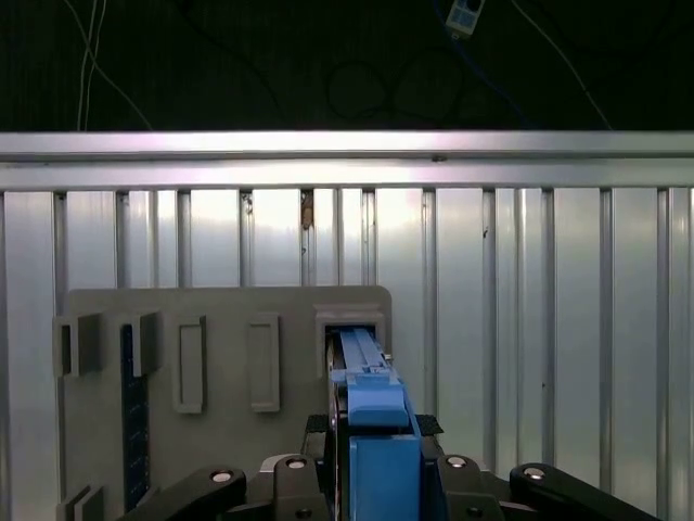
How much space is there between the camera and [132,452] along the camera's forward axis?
0.826 feet

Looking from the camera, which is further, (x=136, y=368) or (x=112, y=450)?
(x=112, y=450)

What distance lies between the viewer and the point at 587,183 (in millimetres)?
285

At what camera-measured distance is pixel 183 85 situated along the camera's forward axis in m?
1.09

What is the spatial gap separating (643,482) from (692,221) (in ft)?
0.59

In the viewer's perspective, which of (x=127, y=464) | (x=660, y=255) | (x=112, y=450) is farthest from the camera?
(x=660, y=255)

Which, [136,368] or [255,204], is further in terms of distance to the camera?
[255,204]

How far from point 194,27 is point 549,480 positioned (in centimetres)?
125.7

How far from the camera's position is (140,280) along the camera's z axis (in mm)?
278

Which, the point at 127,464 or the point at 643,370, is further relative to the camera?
the point at 643,370

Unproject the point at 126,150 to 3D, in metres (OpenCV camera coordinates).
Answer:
(-0.140, -0.074, 0.275)

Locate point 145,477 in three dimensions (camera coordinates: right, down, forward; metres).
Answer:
(-0.123, 0.131, 0.265)

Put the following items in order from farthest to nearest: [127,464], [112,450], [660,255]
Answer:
[660,255] > [112,450] > [127,464]

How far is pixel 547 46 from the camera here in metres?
1.10

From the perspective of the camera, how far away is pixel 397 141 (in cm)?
28.0

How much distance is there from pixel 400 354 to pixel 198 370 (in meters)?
0.13

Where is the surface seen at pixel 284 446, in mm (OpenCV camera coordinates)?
(-38, 115, 271)

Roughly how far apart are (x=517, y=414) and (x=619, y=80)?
1.18 metres

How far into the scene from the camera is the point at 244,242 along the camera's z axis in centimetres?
28.2

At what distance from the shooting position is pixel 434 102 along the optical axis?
1099 millimetres

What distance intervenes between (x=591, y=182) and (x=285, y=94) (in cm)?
94.3

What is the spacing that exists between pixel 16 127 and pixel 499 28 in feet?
4.16

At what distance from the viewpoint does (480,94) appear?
3.615ft
